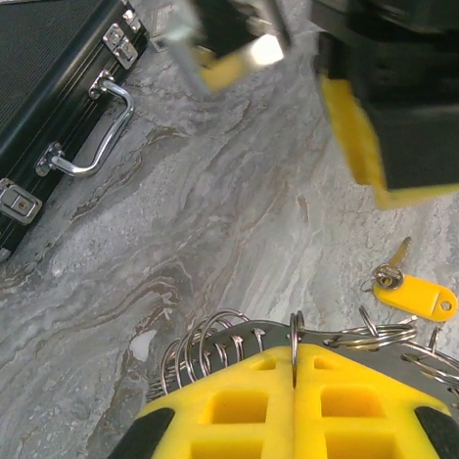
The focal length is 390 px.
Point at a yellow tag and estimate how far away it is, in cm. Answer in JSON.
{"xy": [422, 298], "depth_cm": 22.6}
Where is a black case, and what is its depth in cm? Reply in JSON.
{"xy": [50, 58], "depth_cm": 36.5}
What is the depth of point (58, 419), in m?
0.256
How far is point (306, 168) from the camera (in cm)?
29.8
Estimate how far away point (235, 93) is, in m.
0.364
